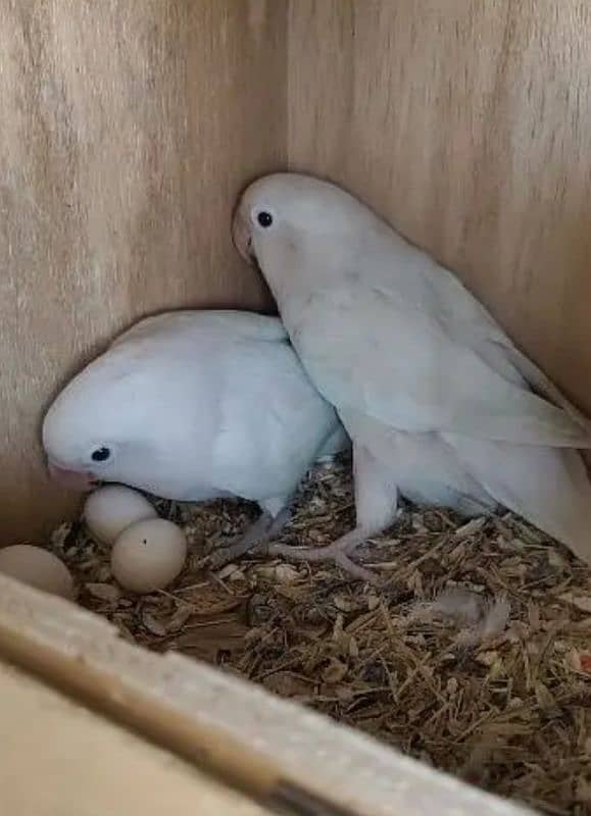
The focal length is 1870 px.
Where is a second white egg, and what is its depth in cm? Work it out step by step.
Location: (114, 511)
Endpoints: (84, 519), (149, 502)
Size in pixels = √((149 − 84)² + (519 − 502)²) = 67 px
Real size ≈ 1.7 cm
Depth = focal length × real size ÷ size in pixels = 1870 × 1.7 ÷ 67 = 47.4 cm
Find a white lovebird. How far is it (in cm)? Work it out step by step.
Location: (196, 414)
Endpoints: (46, 414), (337, 420)
Size in pixels = √((337 − 46)² + (420 − 414)²) = 291 px
Real size ≈ 7.4 cm
Depth = focal length × real size ÷ size in pixels = 1870 × 7.4 ÷ 291 = 47.6 cm
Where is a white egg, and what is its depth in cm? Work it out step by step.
Location: (149, 555)
Endpoints: (117, 580), (181, 529)
Size in pixels = √((181 − 117)² + (580 − 529)²) = 82 px
Real size ≈ 2.0 cm
Depth = focal length × real size ÷ size in pixels = 1870 × 2.0 ÷ 82 = 45.6 cm
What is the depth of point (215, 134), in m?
0.49
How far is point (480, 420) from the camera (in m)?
0.47
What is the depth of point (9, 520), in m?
0.47
